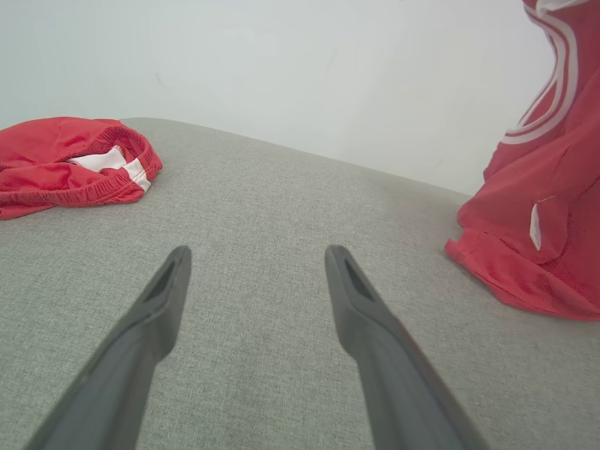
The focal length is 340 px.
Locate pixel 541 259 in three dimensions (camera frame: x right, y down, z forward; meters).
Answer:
(0.227, 0.033, 0.338)

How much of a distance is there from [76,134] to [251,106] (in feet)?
1.32

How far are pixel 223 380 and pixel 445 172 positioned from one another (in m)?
0.68

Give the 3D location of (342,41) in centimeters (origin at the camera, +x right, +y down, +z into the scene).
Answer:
(7.3, -32.9, 63.0)

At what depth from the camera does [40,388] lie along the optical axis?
16.0 centimetres

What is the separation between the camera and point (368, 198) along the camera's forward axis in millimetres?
414

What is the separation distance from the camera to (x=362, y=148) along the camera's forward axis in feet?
2.36

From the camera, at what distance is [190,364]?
0.19 meters

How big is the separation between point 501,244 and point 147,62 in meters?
0.67

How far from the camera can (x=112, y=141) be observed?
325 millimetres

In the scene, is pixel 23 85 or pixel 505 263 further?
pixel 23 85

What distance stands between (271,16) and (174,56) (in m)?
0.20

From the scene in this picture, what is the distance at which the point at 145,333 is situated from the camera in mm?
72

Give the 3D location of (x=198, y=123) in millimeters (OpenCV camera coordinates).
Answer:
(-213, -216, 698)

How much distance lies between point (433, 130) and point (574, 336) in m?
0.49

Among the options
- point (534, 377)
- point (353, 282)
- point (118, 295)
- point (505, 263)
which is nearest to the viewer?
point (353, 282)

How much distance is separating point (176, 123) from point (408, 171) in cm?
47.5

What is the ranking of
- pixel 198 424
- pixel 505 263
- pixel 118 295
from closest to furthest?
pixel 198 424 < pixel 118 295 < pixel 505 263

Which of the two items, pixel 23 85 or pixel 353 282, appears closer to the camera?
pixel 353 282

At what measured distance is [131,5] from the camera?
600mm

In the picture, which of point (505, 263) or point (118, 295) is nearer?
point (118, 295)

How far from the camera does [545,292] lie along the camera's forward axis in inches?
12.17

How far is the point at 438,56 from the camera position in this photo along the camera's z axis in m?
0.64
